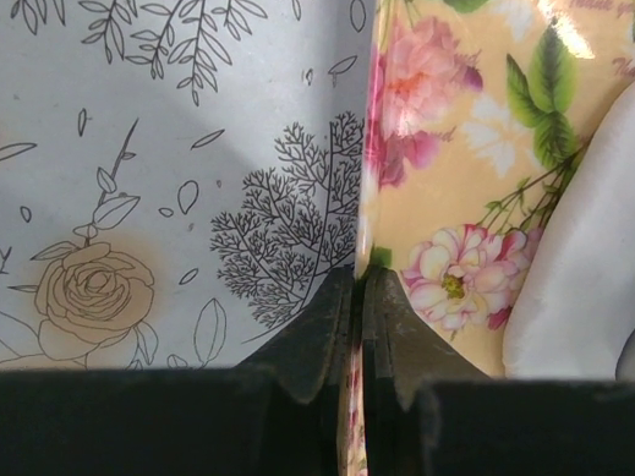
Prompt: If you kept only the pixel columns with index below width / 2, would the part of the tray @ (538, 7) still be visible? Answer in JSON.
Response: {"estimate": "no"}

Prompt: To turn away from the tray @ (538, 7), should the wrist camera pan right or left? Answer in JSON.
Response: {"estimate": "left"}

